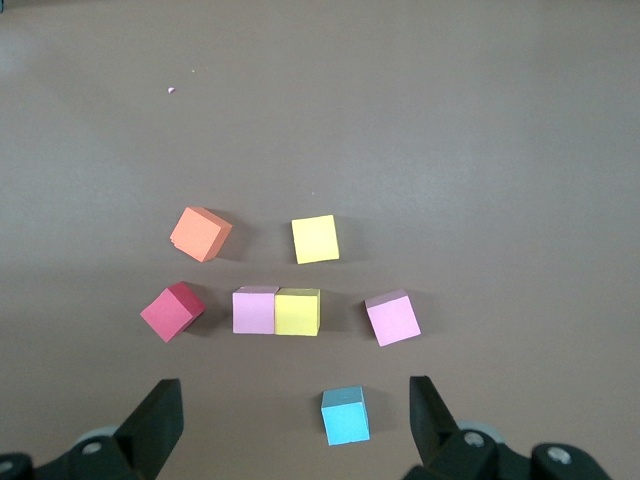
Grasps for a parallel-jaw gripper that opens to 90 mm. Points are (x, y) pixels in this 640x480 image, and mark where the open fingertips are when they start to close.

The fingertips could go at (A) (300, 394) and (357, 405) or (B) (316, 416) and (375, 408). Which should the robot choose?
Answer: B

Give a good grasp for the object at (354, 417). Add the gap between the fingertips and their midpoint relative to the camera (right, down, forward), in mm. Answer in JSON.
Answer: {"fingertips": [[320, 417], [372, 409]], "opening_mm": 81, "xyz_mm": [36, 262, 589]}

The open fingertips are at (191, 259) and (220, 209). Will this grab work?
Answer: Yes

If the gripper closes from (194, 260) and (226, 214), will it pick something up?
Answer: Yes

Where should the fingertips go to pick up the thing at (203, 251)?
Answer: [[197, 204], [209, 262]]

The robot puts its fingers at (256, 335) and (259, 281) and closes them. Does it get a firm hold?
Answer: Yes

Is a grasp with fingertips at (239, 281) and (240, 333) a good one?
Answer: No

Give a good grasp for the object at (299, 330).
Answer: [[278, 335], [279, 283]]

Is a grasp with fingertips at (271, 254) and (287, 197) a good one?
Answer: No

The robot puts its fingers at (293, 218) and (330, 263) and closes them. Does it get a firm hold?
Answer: Yes

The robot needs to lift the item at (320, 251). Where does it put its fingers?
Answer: [[290, 241], [343, 234]]

